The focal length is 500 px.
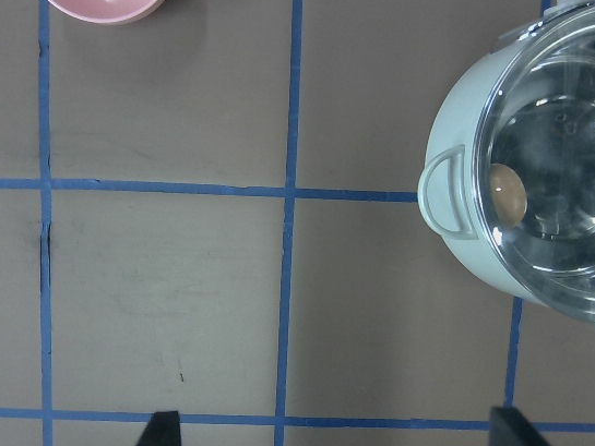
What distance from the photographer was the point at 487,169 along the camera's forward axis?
1.246 ft

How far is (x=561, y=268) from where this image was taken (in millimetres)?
469

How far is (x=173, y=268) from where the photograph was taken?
1.664ft

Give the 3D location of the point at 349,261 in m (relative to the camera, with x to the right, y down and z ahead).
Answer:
(0.053, 0.039, 0.513)

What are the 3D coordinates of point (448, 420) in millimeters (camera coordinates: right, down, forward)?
(159, 209, 530)

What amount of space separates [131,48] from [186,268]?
0.723ft

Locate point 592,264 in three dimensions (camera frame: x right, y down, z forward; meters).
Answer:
(0.272, 0.038, 0.468)

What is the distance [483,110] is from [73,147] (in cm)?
37.5

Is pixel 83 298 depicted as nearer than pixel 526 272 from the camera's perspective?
No

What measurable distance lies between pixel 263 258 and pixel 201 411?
17.3 cm

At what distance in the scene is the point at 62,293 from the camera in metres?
0.505

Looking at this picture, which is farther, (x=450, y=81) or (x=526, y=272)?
(x=450, y=81)

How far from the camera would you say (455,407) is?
528 millimetres

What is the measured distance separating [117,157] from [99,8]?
13.6 cm

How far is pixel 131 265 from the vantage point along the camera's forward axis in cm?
50.5

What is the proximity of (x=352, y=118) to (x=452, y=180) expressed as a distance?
14.1 cm

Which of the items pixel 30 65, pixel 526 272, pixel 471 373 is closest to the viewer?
pixel 526 272

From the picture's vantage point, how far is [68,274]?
50.4cm

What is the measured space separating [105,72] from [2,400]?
0.350 meters

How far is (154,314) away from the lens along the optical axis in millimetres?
510

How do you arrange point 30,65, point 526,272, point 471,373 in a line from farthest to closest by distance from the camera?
point 471,373 > point 30,65 > point 526,272

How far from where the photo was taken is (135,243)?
504 mm

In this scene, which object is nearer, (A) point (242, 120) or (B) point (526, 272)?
(B) point (526, 272)
